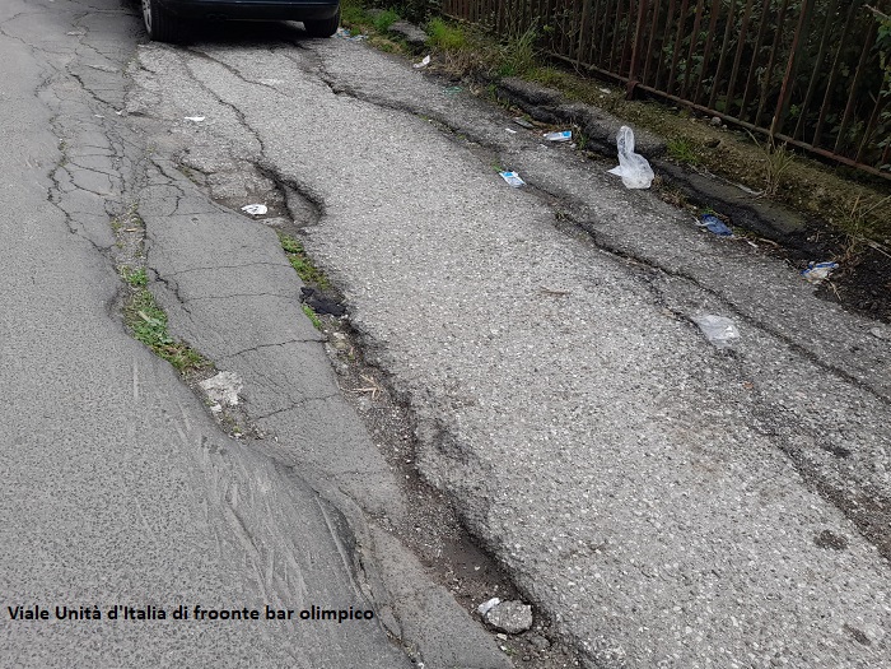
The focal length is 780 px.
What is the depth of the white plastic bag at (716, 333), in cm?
351.2
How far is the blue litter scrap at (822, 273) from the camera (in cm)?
399.8
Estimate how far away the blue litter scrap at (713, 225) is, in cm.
449.8
